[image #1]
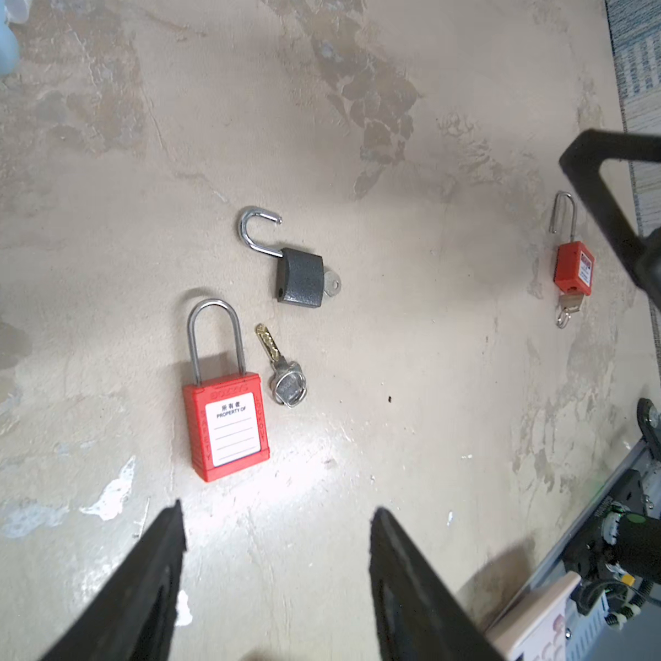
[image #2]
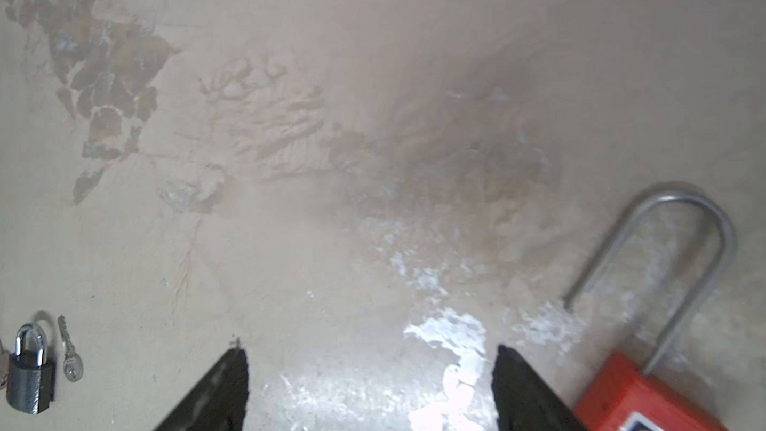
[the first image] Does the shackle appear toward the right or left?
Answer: left
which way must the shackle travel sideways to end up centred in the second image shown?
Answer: left
